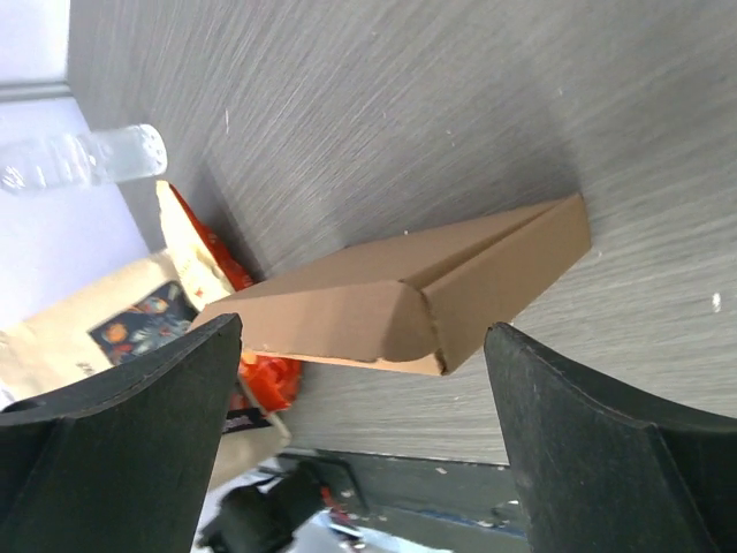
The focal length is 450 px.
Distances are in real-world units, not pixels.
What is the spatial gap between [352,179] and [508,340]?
24.3 cm

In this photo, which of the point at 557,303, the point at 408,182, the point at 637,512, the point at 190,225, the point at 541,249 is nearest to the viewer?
the point at 637,512

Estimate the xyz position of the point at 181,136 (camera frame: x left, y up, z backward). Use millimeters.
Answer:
(224, 165, -532)

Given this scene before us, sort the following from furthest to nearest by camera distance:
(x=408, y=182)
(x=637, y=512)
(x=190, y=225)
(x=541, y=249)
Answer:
(x=190, y=225) → (x=408, y=182) → (x=541, y=249) → (x=637, y=512)

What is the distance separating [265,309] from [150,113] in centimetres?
47.5

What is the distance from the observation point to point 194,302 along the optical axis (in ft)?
1.922

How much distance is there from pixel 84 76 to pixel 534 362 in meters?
0.839

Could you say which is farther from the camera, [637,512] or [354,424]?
[354,424]

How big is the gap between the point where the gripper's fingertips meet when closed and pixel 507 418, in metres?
0.052

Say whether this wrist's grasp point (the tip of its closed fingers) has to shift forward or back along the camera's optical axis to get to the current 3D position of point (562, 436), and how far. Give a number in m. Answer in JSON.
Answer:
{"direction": "back", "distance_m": 0.058}

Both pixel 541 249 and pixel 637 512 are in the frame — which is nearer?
pixel 637 512

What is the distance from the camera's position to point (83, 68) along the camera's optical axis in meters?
0.693

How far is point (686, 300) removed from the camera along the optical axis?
212 millimetres

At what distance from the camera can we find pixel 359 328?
160 mm

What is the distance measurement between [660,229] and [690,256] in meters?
0.017

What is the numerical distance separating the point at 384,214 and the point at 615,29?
18.3 centimetres

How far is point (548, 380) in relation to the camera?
0.323 feet

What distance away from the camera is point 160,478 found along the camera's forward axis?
95 millimetres

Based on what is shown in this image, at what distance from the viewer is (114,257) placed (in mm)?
802

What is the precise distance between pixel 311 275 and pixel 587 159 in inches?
6.12

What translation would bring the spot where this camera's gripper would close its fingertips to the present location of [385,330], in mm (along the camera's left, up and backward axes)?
(-8, 0, 0)

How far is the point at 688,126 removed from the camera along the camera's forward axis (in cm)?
18.8

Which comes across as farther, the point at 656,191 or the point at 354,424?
the point at 354,424

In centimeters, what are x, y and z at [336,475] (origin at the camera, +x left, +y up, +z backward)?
(4.0, -24.0, -54.2)

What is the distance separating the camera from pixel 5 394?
0.525 meters

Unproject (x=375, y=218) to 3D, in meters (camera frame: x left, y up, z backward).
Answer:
(-0.004, 0.044, -0.343)

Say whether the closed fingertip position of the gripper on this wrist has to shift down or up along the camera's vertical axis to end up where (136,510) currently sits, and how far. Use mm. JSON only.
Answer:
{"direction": "down", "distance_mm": 27}
